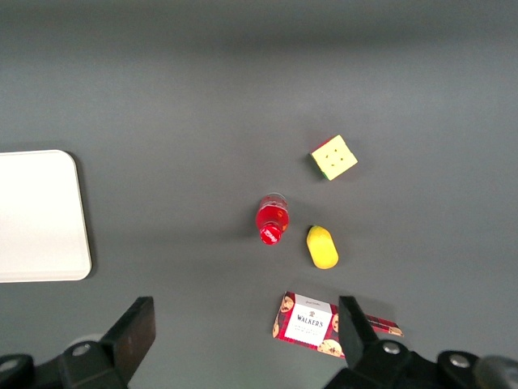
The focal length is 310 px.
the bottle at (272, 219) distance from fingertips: 31.5 centimeters
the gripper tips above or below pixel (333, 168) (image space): below
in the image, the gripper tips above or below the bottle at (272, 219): below
